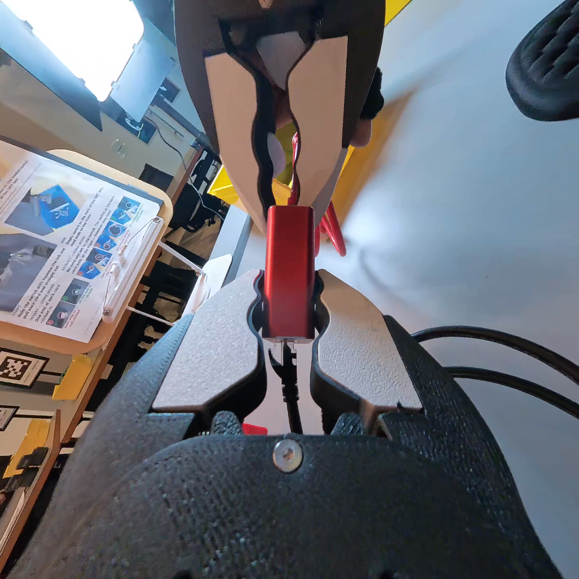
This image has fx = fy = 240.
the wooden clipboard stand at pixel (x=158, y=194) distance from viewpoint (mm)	496
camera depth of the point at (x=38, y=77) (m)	0.41
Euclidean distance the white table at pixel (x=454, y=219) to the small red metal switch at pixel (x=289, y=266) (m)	0.18
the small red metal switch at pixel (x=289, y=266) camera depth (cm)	11
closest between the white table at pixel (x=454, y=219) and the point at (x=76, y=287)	white table at pixel (x=454, y=219)
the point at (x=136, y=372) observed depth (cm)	7
